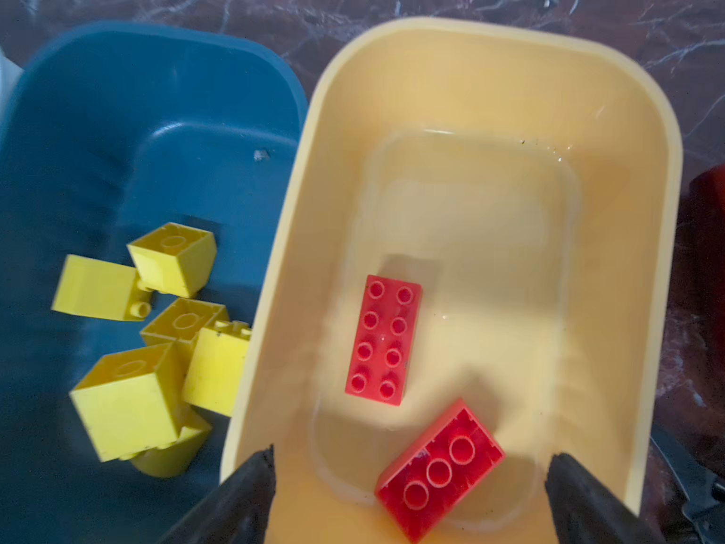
Query: Is this statement false or true: the yellow lego located at 102,289 is not to the left of the red lego located at 435,472?
(A) false
(B) true
Result: (A) false
Query: If the robot grabbed at the view's centre and missed the yellow brick located at 134,411, on which side of the yellow brick located at 134,411 did that attempt land, left or right?
(A) left
(B) right
Result: (B) right
Query: From the camera's view, a person staring at the yellow brick located at 134,411 hears 'look at the red lego located at 435,472'. Which way do they turn, left or right?
(A) left
(B) right
Result: (B) right
